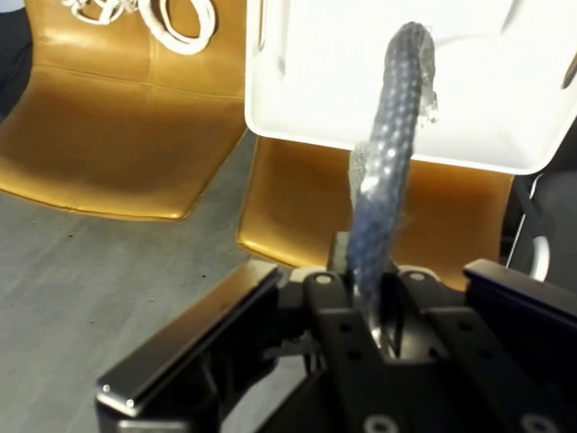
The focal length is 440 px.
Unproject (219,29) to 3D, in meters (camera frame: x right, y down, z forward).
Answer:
(-0.108, -0.293, 0.686)

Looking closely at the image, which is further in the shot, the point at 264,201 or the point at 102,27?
the point at 102,27

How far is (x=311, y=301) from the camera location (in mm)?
118

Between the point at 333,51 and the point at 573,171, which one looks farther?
the point at 573,171

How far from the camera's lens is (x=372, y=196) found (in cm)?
13.8

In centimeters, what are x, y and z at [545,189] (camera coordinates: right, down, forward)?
(59.8, -6.4, 104.5)

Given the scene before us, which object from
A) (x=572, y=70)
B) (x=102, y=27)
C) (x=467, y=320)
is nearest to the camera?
(x=467, y=320)

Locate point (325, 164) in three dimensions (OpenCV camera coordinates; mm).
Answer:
(59, -84, 712)

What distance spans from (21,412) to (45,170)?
13.00 inches

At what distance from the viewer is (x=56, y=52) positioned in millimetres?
755

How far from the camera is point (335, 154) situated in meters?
0.729

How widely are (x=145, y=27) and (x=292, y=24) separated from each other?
25.2 centimetres

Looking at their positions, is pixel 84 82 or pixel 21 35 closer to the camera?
pixel 84 82

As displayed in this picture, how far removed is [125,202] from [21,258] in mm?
221

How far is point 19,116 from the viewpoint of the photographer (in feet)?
2.334

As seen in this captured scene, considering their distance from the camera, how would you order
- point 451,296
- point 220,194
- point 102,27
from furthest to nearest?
point 220,194, point 102,27, point 451,296

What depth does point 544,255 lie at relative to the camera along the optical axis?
91.9 cm

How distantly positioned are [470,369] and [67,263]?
712 millimetres

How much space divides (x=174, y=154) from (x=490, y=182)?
49.2 centimetres

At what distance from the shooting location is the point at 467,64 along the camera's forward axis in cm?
63.8

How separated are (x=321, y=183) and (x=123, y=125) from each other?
1.107 ft

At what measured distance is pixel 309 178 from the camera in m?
0.690

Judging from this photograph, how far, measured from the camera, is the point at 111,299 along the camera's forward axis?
2.107 feet
